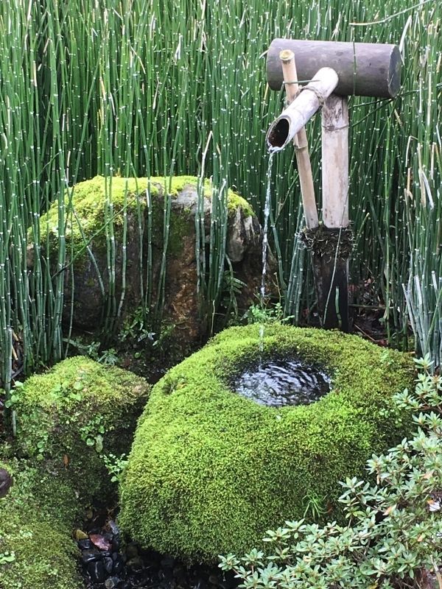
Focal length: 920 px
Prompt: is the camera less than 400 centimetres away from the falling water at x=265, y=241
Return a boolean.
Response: true

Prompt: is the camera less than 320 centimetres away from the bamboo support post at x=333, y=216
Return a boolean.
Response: true

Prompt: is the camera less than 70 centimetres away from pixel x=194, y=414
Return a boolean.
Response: false

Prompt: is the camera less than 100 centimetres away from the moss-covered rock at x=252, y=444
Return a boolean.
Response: false

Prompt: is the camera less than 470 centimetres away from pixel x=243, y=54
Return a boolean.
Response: true

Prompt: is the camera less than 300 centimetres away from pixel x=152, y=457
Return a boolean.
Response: true

